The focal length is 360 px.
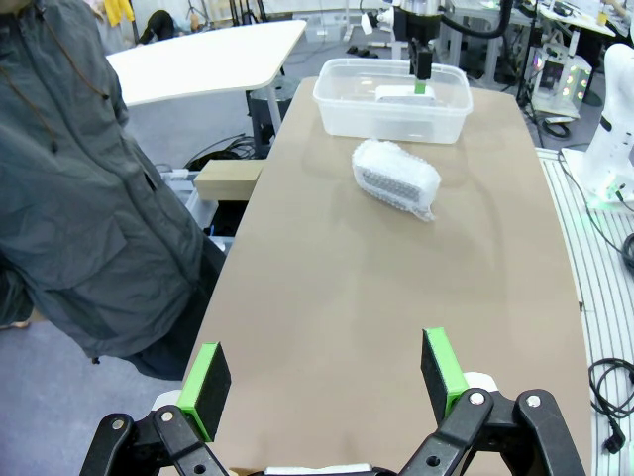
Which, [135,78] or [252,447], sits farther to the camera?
[135,78]

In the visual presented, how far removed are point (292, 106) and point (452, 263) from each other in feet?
1.845

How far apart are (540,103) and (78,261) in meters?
2.808

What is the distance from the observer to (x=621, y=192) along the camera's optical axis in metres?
0.711

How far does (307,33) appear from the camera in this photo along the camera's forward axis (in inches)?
129.01

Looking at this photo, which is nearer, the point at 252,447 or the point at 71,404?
the point at 252,447

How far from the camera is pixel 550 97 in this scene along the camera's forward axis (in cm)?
220.0

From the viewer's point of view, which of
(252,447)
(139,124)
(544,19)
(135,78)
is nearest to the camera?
(252,447)

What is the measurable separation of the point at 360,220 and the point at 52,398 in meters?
1.749

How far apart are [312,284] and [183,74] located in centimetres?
94.0

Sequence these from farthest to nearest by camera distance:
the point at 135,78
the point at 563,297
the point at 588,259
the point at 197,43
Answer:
the point at 197,43, the point at 135,78, the point at 588,259, the point at 563,297

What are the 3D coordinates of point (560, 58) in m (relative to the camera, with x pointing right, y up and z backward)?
(1.758, 1.360, -1.967)

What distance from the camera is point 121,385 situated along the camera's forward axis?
136.2cm

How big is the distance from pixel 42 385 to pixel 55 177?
1660 mm

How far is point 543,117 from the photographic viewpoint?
2.166m

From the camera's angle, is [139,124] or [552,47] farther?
[139,124]

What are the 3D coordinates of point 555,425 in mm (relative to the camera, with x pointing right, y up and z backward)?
(65, -50, -75)

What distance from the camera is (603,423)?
452 millimetres

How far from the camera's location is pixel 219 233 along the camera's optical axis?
1700 mm

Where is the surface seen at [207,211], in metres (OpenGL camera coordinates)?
(-0.579, 0.166, -1.792)

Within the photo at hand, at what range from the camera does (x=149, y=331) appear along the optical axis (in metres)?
0.611

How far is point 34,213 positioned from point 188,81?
2.712 ft

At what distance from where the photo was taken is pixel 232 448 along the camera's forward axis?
1.348 ft
